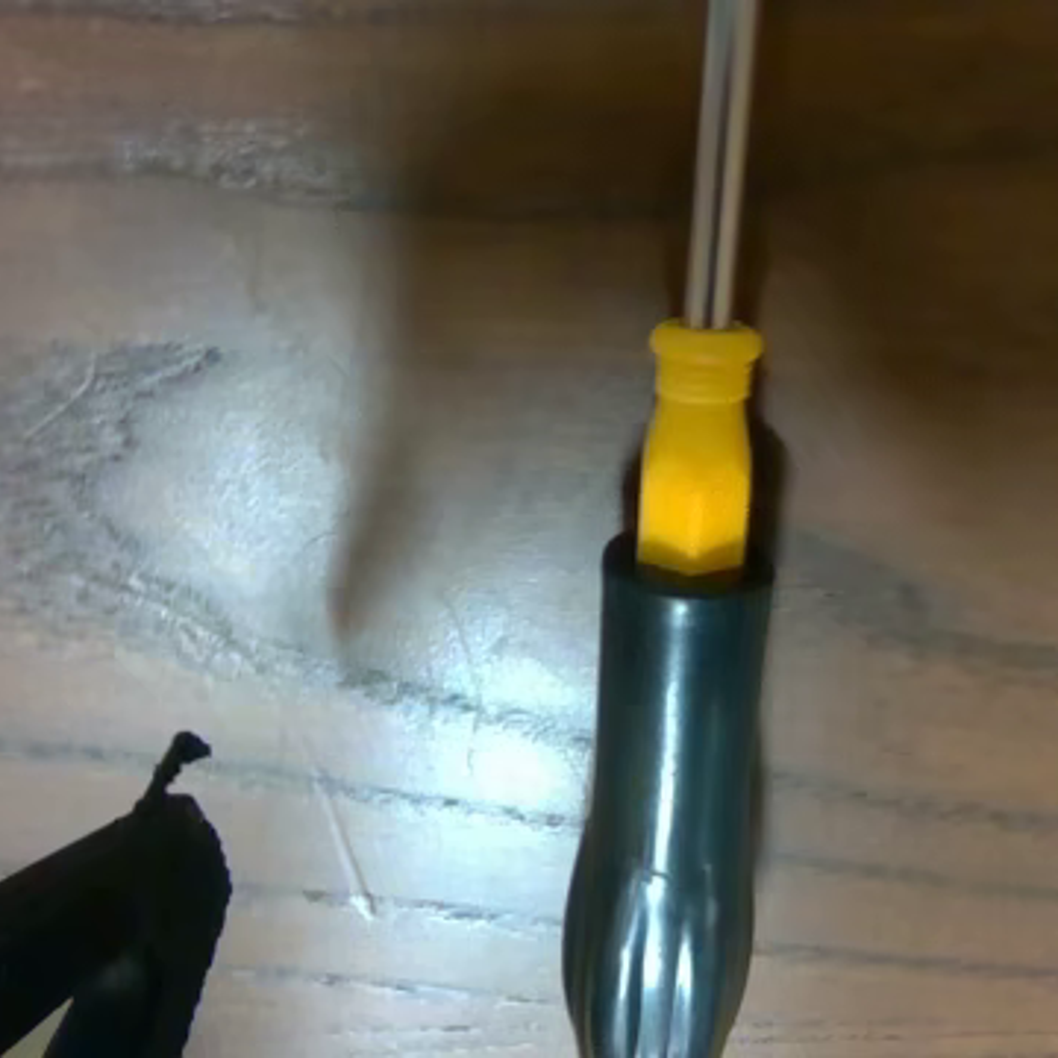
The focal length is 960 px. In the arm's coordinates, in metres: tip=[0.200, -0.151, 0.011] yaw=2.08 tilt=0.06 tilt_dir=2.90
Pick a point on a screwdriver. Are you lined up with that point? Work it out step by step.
Screwdriver: pixel (656, 927)
Spot straight below the gripper: (664, 802)
Error right in the image ≈ -0.001 m
Error up in the image ≈ -0.017 m
Image right, in the arm's axes = (cos(yaw), sin(yaw)) = (cos(2.08), sin(2.08)) = (-0.487, 0.873)
Image up, in the arm's axes = (-sin(yaw), cos(yaw)) = (-0.873, -0.487)
Move = error right × image right + error up × image up = -0.001 × (-0.487, 0.873) + (-0.017) × (-0.873, -0.487) = (0.015, 0.007) m
New position = tip + move = (0.200, -0.151) + (0.015, 0.007) = (0.215, -0.144) m
Distance to move = √(0.015² + 0.007²) = 0.017 m
Lined up (within 0.02 m)? 0.017 < 0.02, so yes
